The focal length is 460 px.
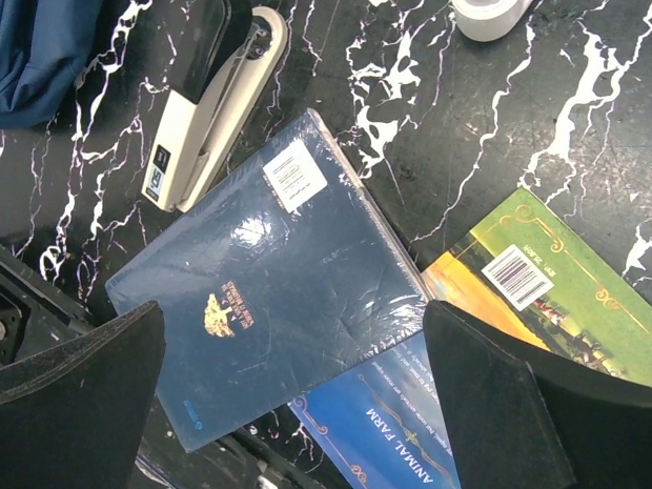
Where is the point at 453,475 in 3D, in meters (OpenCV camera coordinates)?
(0.079, 0.143, 0.283)

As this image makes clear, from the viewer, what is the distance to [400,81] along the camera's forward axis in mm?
281

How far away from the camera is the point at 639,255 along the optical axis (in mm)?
247

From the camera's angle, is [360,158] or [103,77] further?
[103,77]

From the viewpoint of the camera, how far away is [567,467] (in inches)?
2.84

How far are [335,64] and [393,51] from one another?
3.7 centimetres

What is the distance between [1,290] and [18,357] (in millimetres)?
69

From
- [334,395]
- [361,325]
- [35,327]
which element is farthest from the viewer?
[35,327]

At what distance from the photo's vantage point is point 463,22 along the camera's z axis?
0.23 metres

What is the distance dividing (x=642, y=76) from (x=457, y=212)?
0.369ft

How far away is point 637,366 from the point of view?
0.798 feet

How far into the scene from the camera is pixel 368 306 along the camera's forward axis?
0.27 m

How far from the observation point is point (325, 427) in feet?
1.02

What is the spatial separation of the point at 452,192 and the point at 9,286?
0.42 metres

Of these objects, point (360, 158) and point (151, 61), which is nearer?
point (360, 158)

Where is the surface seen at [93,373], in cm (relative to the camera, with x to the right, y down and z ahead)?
(-4.9, 2.7, 9.3)

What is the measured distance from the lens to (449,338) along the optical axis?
124 millimetres

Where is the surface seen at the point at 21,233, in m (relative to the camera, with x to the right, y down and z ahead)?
(-0.290, -0.010, 0.416)

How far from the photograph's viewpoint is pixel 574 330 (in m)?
0.25

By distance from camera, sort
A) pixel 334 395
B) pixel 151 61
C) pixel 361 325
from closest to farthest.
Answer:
pixel 361 325, pixel 334 395, pixel 151 61

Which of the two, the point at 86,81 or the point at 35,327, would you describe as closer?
the point at 86,81

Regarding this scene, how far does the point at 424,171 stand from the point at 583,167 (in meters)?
0.08
